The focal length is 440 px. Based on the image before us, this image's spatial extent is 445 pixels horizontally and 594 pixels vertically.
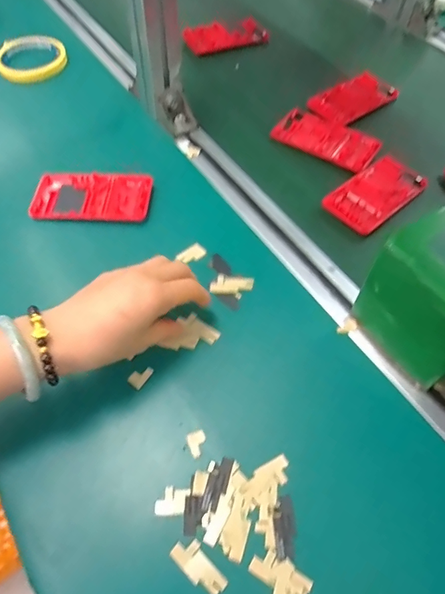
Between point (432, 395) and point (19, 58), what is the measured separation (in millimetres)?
659

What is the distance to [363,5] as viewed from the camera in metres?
0.721

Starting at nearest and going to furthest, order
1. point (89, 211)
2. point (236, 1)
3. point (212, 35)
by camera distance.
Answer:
point (89, 211)
point (212, 35)
point (236, 1)

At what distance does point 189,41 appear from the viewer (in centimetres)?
61.6

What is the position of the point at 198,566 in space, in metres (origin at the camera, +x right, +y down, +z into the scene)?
(-0.016, 0.181, 0.296)

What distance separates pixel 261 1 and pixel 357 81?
33.7 cm

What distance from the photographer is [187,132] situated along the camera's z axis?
530mm

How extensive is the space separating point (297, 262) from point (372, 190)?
129mm

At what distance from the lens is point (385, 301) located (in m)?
0.348

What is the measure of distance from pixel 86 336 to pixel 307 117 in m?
0.402

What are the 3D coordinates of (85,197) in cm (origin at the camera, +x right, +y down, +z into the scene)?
(-14.4, -10.4, 45.9)

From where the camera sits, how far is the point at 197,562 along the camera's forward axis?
0.297 meters

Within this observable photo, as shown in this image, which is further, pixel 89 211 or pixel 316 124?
pixel 316 124

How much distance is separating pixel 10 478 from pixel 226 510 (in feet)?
0.528

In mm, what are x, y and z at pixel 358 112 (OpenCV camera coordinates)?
(171, -233, 553)

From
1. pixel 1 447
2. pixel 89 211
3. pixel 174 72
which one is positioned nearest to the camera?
pixel 1 447

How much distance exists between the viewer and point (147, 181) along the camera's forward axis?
1.549 ft

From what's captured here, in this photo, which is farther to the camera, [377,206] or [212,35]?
[212,35]

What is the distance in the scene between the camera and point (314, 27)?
0.773 metres

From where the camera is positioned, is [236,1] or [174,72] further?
[236,1]

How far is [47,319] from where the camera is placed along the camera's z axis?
30.5 centimetres

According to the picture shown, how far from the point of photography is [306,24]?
2.563 ft

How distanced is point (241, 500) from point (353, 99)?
19.47 inches
